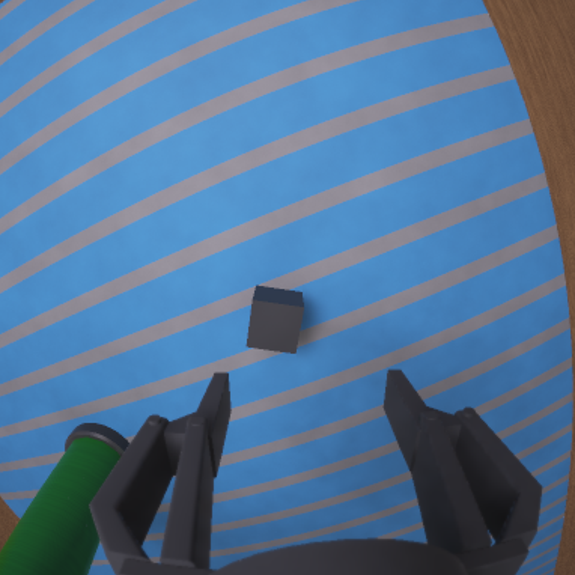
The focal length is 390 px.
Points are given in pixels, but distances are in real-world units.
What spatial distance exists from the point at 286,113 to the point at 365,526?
19.13 inches

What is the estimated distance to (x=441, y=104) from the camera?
0.30 meters

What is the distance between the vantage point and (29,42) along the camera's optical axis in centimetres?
27.4

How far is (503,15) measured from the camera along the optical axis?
2.945ft

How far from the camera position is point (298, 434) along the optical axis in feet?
1.28

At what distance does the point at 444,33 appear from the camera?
280 millimetres

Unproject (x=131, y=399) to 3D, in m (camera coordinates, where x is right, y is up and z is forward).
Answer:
(-0.164, -0.120, 0.381)

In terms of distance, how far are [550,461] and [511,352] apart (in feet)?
0.71

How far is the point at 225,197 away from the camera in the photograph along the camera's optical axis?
0.32 metres

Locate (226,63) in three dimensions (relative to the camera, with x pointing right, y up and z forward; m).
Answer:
(-0.051, 0.188, 0.290)

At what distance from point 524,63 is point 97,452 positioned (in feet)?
4.69

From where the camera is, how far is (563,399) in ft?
1.28

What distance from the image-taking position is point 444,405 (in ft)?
1.26
